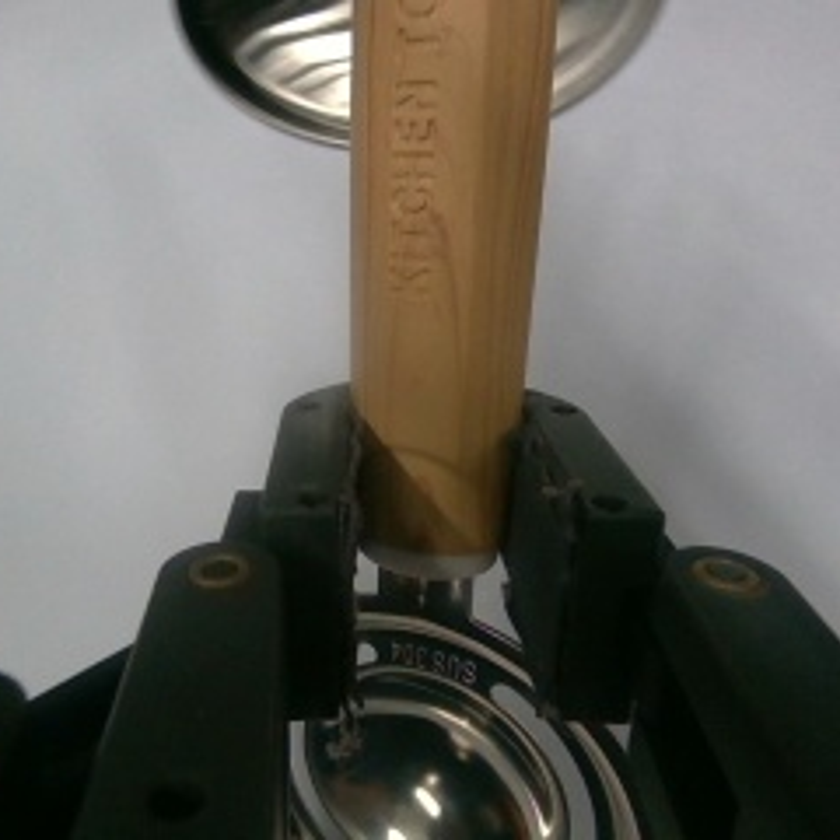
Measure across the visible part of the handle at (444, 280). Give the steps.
Real span ~ 2.2 cm
Edges: (351, 278), (533, 283)
Span in the image = sqrt((533 - 351)**2 + (283 - 278)**2) = 182 px
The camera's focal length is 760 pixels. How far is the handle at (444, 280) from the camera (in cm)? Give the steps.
Depth = focal length * real span / span in the image = 760 * 2.2 / 182 = 9.2 cm
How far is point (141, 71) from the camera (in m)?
0.226
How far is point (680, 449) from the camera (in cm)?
17.2
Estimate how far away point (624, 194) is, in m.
0.194
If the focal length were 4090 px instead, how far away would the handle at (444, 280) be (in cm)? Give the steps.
Depth = focal length * real span / span in the image = 4090 * 2.2 / 182 = 49.4 cm
